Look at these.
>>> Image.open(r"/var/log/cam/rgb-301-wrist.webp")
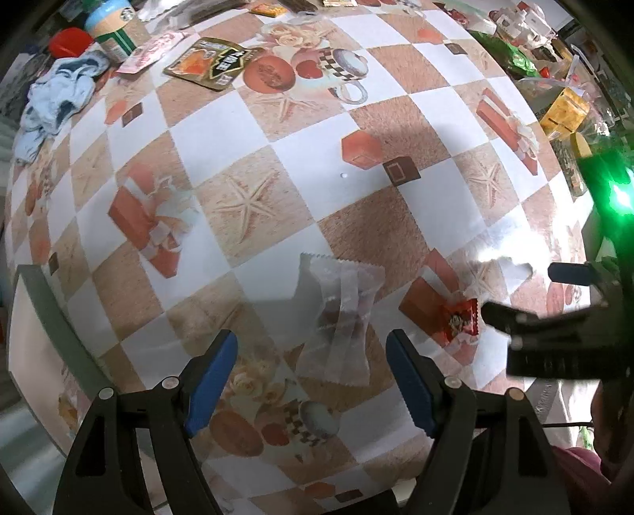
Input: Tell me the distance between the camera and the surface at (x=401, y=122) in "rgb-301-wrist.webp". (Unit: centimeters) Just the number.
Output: 15.5
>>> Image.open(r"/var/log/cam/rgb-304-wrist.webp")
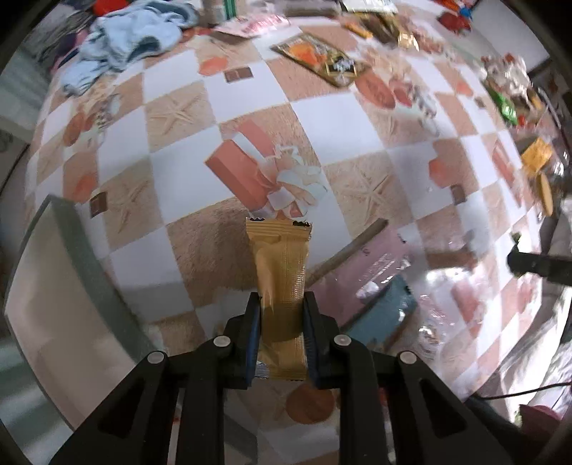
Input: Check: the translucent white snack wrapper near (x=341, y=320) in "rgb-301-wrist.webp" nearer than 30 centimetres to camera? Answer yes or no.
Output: Yes
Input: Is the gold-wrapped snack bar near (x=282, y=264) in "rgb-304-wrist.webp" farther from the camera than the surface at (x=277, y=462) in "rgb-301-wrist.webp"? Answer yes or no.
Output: No
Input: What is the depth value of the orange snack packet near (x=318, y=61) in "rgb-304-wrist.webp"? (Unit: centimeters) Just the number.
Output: 16.5
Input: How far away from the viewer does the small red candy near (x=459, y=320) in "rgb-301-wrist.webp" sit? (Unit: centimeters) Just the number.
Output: 15.6
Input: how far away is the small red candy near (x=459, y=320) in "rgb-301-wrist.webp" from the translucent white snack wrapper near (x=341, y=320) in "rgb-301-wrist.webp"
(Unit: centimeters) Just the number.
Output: 9.1
